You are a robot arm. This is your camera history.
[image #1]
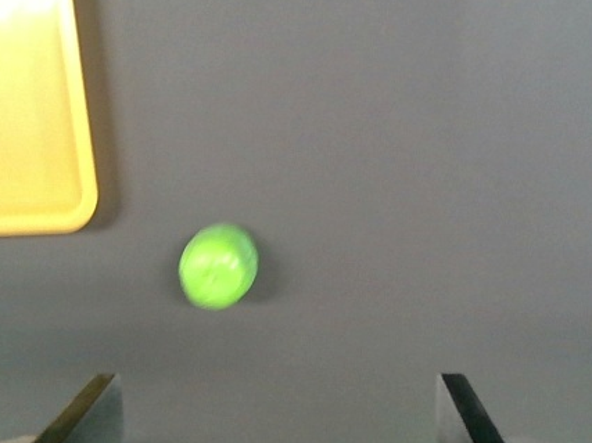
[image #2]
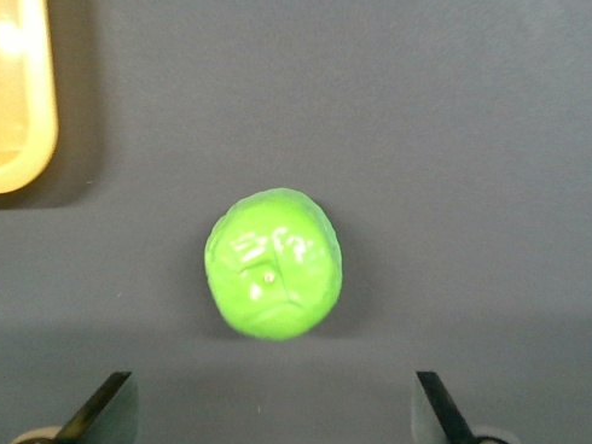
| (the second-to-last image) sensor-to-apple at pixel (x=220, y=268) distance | 49.5 centimetres |
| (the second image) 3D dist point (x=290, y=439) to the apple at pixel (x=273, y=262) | 14.2 centimetres |
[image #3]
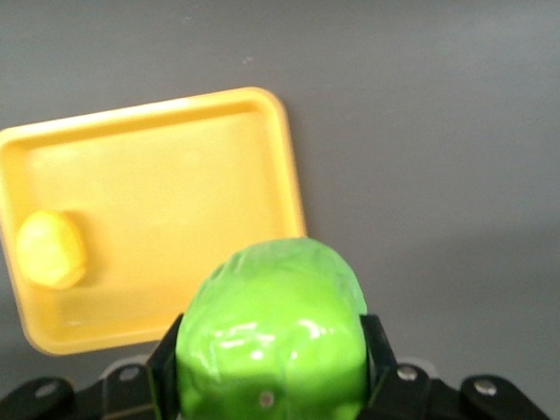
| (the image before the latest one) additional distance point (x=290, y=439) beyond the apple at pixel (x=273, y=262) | 7.8 centimetres |
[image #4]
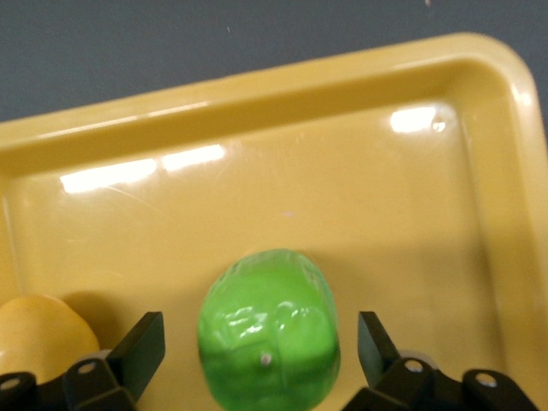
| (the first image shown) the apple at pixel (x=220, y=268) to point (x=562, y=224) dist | 34.8 centimetres |
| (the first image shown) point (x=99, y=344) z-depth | 58.8 centimetres |
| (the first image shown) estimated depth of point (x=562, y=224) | 54.3 centimetres |
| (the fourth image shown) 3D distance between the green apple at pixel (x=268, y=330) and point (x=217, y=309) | 2.2 centimetres |
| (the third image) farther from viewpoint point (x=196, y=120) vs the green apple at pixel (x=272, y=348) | point (x=196, y=120) |
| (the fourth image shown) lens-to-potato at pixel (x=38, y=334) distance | 15.8 centimetres |
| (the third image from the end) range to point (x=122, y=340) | 28.7 centimetres |
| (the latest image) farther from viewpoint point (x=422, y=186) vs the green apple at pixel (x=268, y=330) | point (x=422, y=186) |
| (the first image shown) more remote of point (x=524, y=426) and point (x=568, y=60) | point (x=524, y=426) |
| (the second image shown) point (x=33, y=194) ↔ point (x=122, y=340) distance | 10.3 centimetres |
